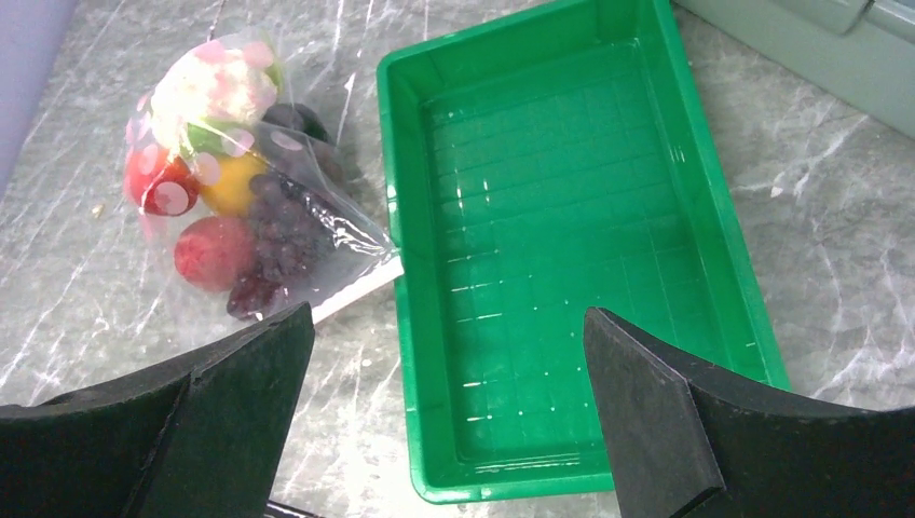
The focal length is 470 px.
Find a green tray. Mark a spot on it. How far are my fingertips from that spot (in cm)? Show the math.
Where the fingertips would meet: at (447, 315), depth ~ 14.9 cm
Green tray: at (560, 207), depth ~ 40.5 cm
Forward = object depth - fingertip depth = 40.5 - 14.9 = 25.6 cm
Right of the fingertips ~ 8.8 cm
Down from the fingertips ~ -6.1 cm
Straight-line distance = sqrt(forward**2 + right**2 + down**2) = sqrt(25.6**2 + 8.8**2 + (-6.1)**2) = 27.7 cm
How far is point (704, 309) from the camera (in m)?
0.354
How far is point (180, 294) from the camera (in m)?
0.500
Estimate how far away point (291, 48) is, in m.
0.543
